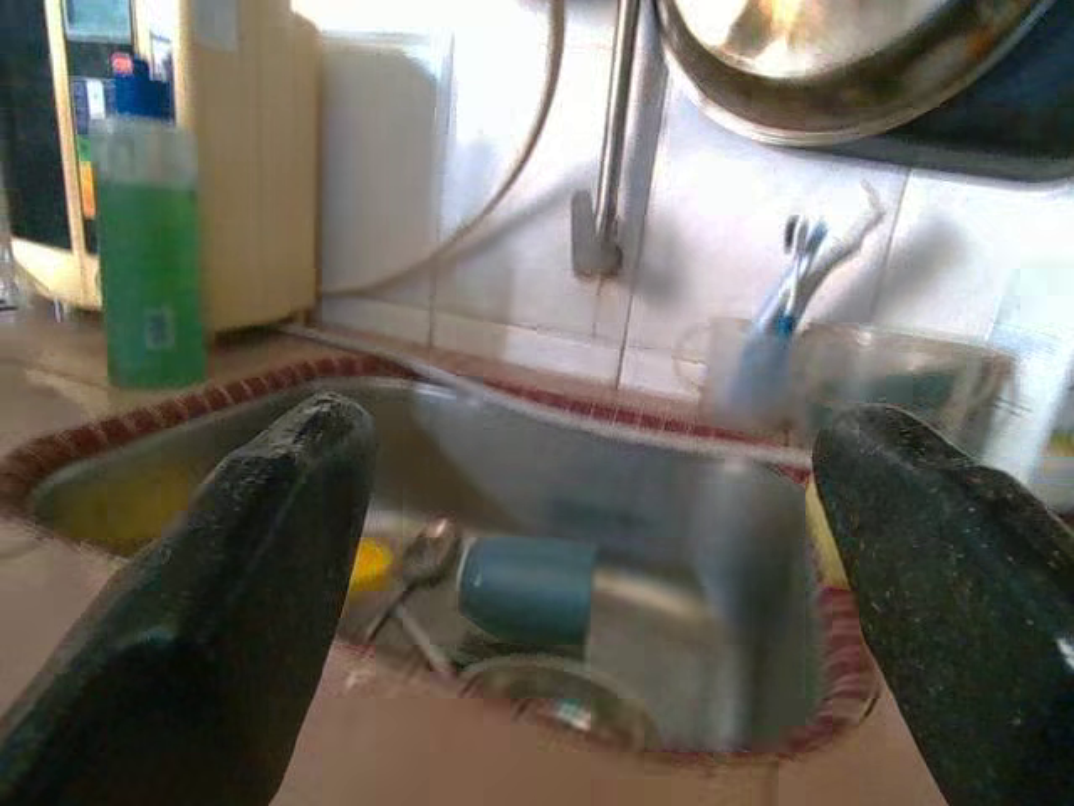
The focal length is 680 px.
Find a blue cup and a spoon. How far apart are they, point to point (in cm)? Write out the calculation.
Blue cup: pixel (522, 586), depth: about 45.9 cm
Spoon: pixel (410, 561), depth: about 54.9 cm
Difference in the image plane: about 9.3 cm
Depth difference = 54.9 - 45.9 = 9.0 cm
Straight-line distance = sqrt(difference in the image plane^2 + depth difference^2) = sqrt(9.3^2 + 9.0^2) = 12.9 cm
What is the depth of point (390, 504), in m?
0.58
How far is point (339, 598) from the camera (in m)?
0.09
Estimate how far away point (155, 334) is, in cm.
44.1
